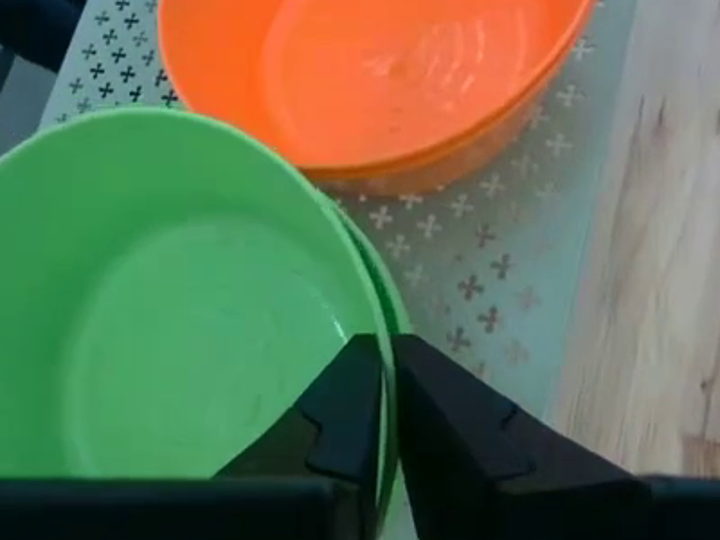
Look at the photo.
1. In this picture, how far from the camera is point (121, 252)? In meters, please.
0.144 m
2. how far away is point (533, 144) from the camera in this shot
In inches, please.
7.0 in
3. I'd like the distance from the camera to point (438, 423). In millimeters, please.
76 mm
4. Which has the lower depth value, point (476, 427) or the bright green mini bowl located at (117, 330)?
Point (476, 427)
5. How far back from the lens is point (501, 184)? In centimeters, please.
17.7 cm
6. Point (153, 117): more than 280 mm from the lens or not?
No
